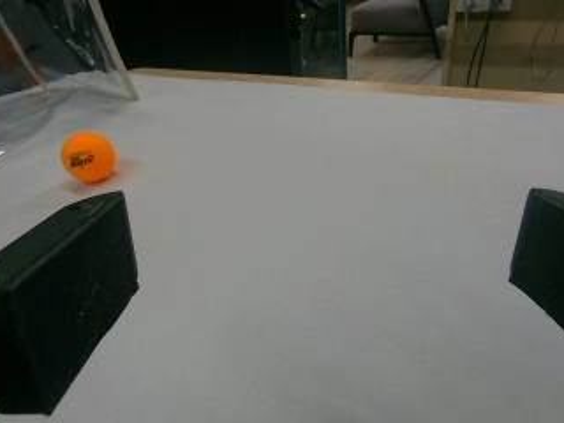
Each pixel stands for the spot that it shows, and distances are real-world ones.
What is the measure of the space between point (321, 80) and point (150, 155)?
0.306 m

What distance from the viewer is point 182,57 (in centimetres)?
149.2

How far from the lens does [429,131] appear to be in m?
0.333

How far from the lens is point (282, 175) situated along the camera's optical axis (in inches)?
11.74

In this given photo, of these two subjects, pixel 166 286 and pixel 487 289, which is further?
pixel 166 286

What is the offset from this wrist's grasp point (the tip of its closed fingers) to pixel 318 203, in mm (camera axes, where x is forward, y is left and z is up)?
(148, -12, 12)

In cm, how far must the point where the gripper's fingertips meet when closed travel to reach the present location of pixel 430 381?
8.2

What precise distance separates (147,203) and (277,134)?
0.140 meters

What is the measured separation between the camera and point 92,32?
0.475m

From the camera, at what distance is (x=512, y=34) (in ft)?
4.007

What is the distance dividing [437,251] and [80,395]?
18.4 centimetres

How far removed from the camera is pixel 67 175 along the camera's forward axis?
34.2 cm

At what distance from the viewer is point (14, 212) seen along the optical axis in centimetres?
29.8

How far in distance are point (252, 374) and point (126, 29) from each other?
1400 mm

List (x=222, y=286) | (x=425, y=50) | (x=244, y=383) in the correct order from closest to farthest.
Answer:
1. (x=244, y=383)
2. (x=222, y=286)
3. (x=425, y=50)

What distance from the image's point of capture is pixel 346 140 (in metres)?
0.337

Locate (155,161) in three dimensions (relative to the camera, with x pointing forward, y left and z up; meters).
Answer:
(0.347, 0.112, 0.045)

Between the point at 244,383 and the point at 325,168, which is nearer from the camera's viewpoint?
the point at 244,383

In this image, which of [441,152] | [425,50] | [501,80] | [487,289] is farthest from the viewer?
[425,50]

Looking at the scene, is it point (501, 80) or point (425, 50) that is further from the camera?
point (425, 50)

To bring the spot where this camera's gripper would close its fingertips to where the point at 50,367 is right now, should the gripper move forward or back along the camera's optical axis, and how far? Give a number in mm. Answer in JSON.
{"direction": "back", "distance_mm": 50}

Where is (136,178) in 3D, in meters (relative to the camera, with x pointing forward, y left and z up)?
(0.323, 0.120, 0.027)

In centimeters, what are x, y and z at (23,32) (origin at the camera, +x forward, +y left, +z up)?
(50.8, 33.6, 23.3)

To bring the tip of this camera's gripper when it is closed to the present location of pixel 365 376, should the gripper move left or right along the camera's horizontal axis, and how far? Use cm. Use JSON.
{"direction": "right", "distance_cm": 2.1}

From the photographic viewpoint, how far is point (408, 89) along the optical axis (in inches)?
19.20

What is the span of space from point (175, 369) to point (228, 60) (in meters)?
1.705

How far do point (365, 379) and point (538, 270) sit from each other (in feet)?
0.300
